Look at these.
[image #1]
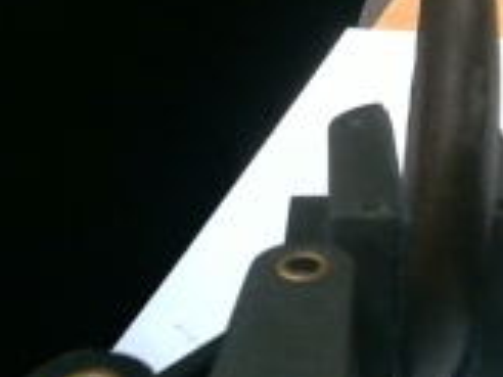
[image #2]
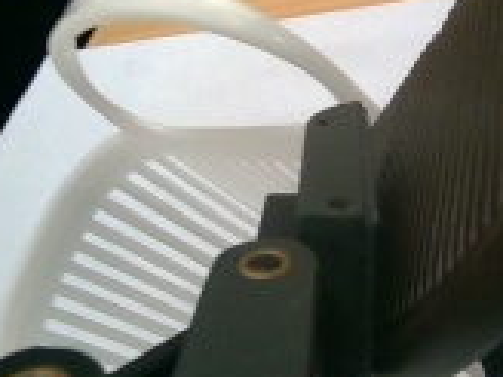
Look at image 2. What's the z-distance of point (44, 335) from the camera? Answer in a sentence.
I'd say 20.4 cm.

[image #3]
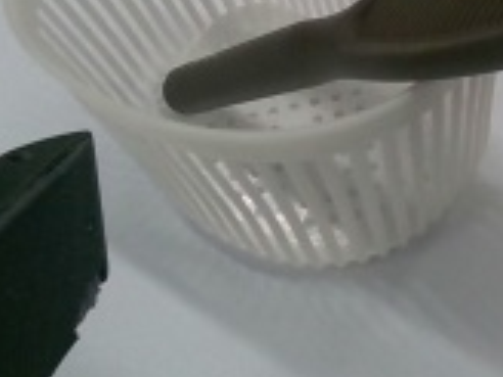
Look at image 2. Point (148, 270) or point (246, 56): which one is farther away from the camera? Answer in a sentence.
Point (246, 56) lies farther out.

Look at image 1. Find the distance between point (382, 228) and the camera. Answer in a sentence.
The camera is 7.6 cm from point (382, 228).

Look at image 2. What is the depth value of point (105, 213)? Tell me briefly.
Roughly 21.7 cm.

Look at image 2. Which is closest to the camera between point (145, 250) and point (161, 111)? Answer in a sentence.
Point (145, 250) sits closer.

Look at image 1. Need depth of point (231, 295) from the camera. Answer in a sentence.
That's 50.1 cm.

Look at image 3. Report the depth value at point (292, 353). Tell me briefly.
Maybe 21.4 cm.

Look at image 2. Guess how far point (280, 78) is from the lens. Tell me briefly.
33.2 cm.

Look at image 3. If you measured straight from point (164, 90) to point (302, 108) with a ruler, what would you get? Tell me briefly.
Just about 5.1 cm.

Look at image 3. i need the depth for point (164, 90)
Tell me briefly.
24.9 cm.

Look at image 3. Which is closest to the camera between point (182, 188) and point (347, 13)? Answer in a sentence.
That would be point (347, 13).

